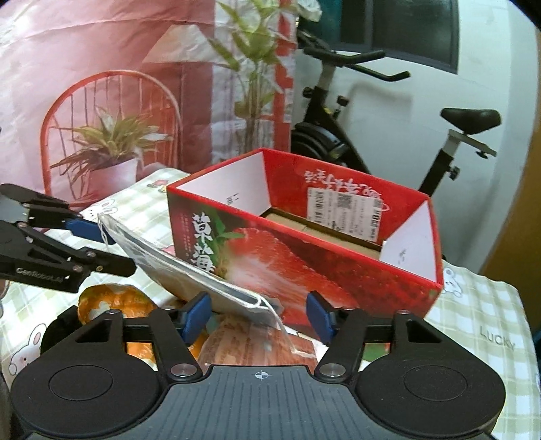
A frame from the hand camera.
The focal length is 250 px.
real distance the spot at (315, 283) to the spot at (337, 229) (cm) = 23.0
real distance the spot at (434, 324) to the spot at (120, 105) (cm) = 79.2
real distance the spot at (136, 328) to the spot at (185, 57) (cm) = 74.4
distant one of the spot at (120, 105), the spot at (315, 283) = spot at (120, 105)
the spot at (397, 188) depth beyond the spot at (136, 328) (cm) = 26.8
